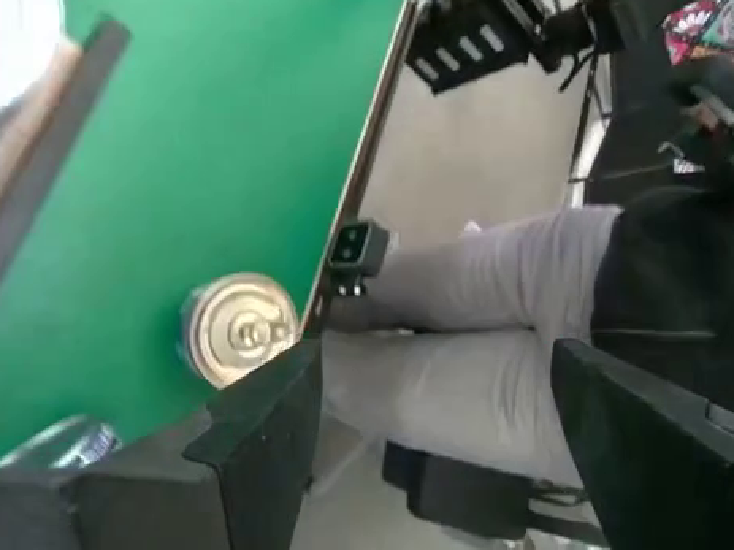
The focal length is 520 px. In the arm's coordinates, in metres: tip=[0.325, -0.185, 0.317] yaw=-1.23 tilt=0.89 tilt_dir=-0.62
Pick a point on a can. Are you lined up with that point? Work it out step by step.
Can: at (238, 313)
Where the gripper would land if lowered straight down: (68, 338)
Offset right in the image: about 0.094 m
Offset up in the image: about 0.017 m
Image right, in the arm's axes = (cos(yaw), sin(yaw)) = (cos(-1.23), sin(-1.23)) = (0.334, -0.942)
Image up, in the arm's axes = (-sin(yaw), cos(yaw)) = (0.942, 0.334)
Move = offset right * image right + offset up * image up = 0.094 * (0.334, -0.942) + 0.017 * (0.942, 0.334) = (0.047, -0.083) m
Goal = tip + move = (0.325, -0.185) + (0.047, -0.083) = (0.372, -0.268) m
Distance to move = sqrt(0.047^2 + (-0.083)^2) = 0.095 m
Lined up (within 0.02 m)? 0.095 >= 0.02, so no
